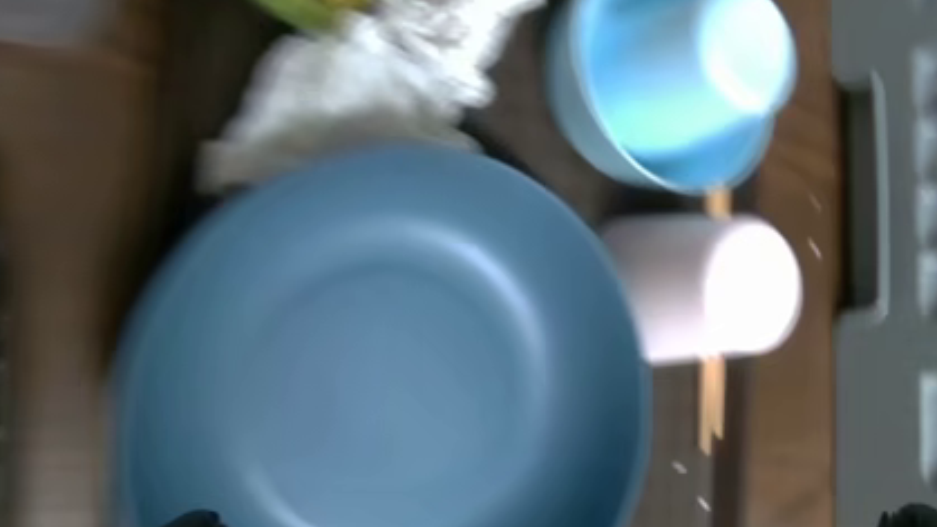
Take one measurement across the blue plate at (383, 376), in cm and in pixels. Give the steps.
Physical size: about 20.0 cm
Edge pixels: (122, 421), (648, 412)
Size in the image = sqrt((648 - 122)^2 + (421 - 412)^2) = 526 px
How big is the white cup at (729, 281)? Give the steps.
Physical size: about 7.6 cm
Edge pixels: (627, 293), (800, 273)
Size in the image = sqrt((800 - 627)^2 + (293 - 273)^2) = 174 px
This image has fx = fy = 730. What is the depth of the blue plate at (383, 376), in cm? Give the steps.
Distance from the camera = focal length * physical size / size in the image = 730 * 20.0 / 526 = 27.8 cm
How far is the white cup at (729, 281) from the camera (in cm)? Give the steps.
Distance from the camera = focal length * physical size / size in the image = 730 * 7.6 / 174 = 31.9 cm
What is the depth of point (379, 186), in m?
0.29
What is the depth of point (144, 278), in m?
0.26
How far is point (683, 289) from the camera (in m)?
0.30
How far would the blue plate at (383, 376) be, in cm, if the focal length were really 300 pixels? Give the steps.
Distance from the camera = focal length * physical size / size in the image = 300 * 20.0 / 526 = 11.4 cm
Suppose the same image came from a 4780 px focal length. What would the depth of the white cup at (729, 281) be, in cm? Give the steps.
Distance from the camera = focal length * physical size / size in the image = 4780 * 7.6 / 174 = 208.8 cm
